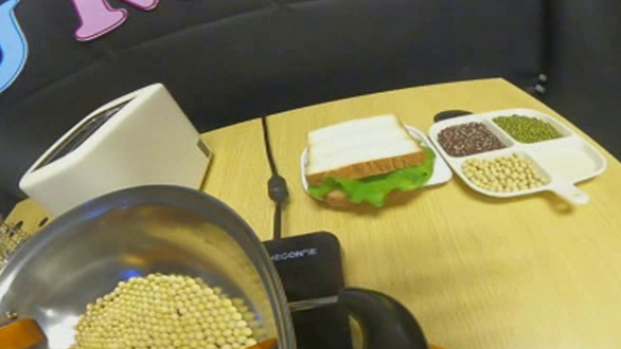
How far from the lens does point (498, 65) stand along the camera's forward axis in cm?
53.0

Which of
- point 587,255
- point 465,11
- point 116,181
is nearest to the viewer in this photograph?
point 587,255

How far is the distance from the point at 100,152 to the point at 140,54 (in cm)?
38.3

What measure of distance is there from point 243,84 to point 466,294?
0.526m

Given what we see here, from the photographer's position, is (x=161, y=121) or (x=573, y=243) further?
(x=161, y=121)

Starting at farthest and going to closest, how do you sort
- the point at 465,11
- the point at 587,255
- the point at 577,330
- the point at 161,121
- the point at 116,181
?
1. the point at 465,11
2. the point at 161,121
3. the point at 116,181
4. the point at 587,255
5. the point at 577,330

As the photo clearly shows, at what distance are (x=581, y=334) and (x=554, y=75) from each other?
0.669m

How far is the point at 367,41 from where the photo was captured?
1.681ft

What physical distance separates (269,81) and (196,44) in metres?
0.164

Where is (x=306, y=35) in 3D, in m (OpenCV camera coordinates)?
(-0.013, -0.279, 0.501)

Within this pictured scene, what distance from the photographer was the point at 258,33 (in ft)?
1.613

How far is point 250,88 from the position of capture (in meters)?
0.567

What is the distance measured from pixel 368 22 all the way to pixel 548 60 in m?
0.419

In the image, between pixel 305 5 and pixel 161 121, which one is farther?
pixel 305 5

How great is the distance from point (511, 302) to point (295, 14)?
21.05 inches

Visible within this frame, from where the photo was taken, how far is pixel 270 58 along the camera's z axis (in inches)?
20.80

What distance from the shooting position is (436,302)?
6.94 inches

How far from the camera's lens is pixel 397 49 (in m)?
0.523

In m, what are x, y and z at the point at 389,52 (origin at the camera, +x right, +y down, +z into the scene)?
(0.133, -0.260, 0.527)

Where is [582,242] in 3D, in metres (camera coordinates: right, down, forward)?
(0.208, 0.046, 0.172)

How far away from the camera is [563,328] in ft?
0.420

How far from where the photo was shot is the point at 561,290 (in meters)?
0.150

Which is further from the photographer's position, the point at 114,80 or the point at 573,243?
the point at 114,80
